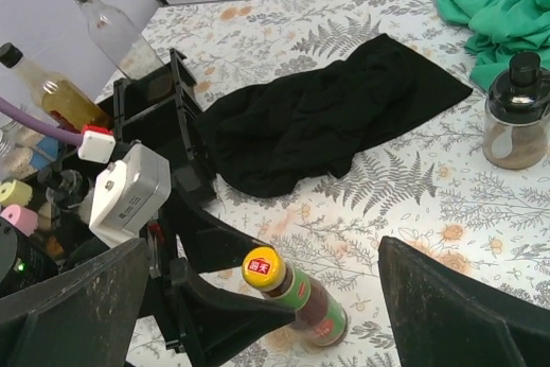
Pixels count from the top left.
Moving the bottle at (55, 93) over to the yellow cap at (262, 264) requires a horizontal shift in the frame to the right.
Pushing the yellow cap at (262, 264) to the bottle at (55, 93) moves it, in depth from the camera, farther
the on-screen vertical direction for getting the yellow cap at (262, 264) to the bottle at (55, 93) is up
